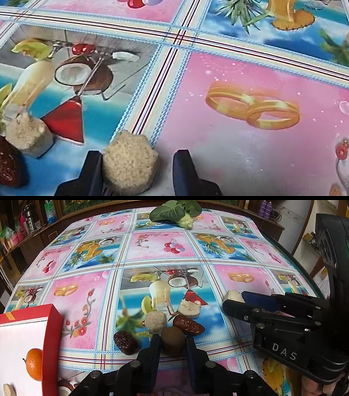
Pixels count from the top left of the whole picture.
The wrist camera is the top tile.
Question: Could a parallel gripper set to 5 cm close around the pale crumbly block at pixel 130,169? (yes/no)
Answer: Yes.

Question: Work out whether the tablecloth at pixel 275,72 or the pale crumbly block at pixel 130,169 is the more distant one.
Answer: The tablecloth.

